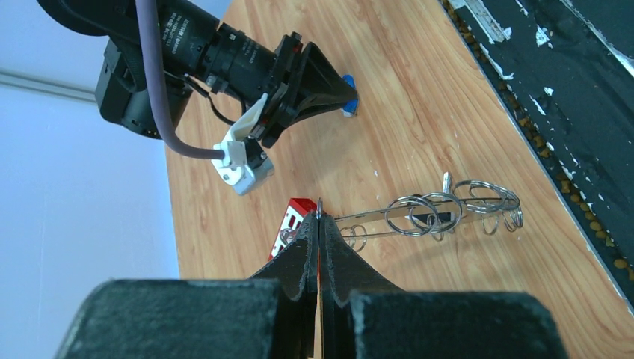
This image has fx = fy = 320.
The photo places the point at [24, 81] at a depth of 71 centimeters.
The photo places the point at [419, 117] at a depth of 32 centimeters.
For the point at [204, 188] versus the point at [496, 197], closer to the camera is the point at [496, 197].
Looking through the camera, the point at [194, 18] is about 26 centimeters away.
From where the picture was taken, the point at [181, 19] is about 26 centimeters away.
